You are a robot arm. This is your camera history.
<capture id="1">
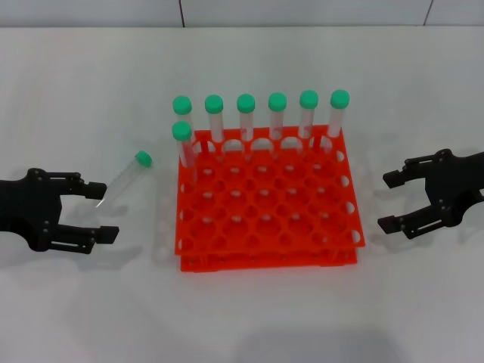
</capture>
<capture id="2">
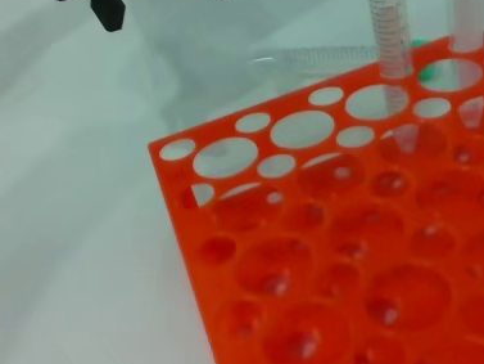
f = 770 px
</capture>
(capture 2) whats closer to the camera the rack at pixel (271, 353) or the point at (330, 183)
rack at pixel (271, 353)
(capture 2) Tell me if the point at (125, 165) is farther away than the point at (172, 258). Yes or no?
Yes.
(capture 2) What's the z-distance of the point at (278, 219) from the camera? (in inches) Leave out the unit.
11.9
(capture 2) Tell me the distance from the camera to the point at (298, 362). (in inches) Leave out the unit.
10.4
